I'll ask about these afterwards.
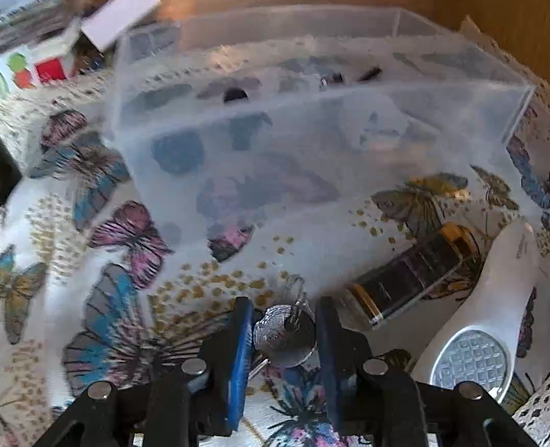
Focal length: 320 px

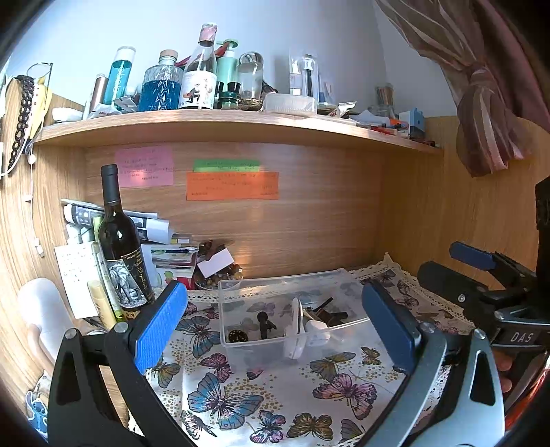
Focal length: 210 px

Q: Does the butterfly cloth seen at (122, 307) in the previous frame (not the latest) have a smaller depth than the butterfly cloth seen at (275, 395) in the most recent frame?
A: yes
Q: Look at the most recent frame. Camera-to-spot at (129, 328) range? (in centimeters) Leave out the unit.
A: 6.2
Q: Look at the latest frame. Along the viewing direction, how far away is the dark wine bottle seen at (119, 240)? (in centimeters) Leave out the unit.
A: 23.7
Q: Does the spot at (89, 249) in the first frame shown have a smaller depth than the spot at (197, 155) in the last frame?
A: yes
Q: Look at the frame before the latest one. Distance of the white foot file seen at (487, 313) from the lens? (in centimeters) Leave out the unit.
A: 10.0
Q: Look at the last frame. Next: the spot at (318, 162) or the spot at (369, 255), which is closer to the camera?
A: spot at (318, 162)
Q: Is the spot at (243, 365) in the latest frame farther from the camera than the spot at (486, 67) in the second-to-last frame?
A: yes
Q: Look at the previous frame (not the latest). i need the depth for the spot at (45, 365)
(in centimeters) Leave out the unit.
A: 10.8
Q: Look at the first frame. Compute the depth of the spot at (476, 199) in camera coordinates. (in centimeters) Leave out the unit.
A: 17.6
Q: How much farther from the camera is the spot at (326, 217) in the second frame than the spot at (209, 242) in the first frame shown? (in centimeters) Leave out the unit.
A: 38.1
